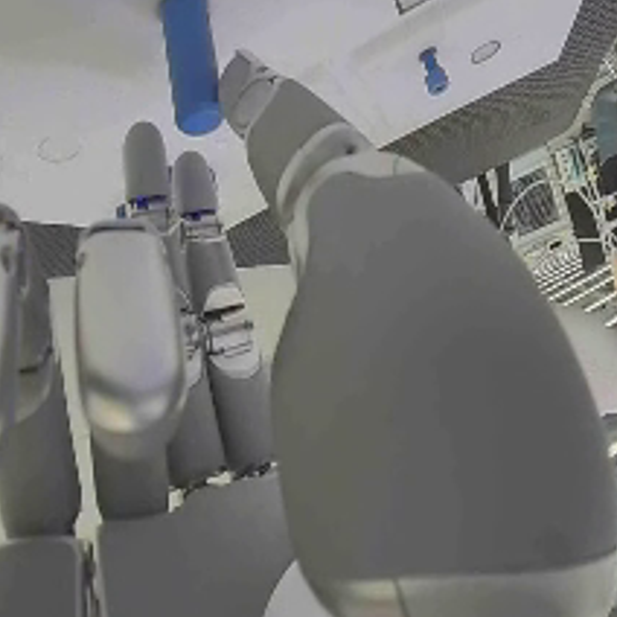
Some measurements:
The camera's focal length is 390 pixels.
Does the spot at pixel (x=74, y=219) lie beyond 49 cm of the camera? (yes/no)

no

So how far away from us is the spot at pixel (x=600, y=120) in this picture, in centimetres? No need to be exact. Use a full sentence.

The spot at pixel (x=600, y=120) is at a depth of 153 cm.

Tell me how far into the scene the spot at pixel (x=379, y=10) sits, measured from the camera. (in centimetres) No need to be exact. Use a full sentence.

The spot at pixel (x=379, y=10) is at a depth of 16 cm.

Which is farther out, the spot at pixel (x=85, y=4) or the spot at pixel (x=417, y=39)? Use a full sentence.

Comparing the spot at pixel (x=417, y=39) and the spot at pixel (x=85, y=4), the more distant object is the spot at pixel (x=417, y=39).

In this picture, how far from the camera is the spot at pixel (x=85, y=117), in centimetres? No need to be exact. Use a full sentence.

Seen from the camera, the spot at pixel (x=85, y=117) lies at a depth of 16 cm.

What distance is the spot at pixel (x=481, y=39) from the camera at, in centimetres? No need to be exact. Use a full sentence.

From the lens, the spot at pixel (x=481, y=39) is about 20 cm away.

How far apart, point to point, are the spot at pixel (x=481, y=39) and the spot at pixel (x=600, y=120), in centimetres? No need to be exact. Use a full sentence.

Measured in 3D, the distance from the spot at pixel (x=481, y=39) to the spot at pixel (x=600, y=120) is 198 cm.

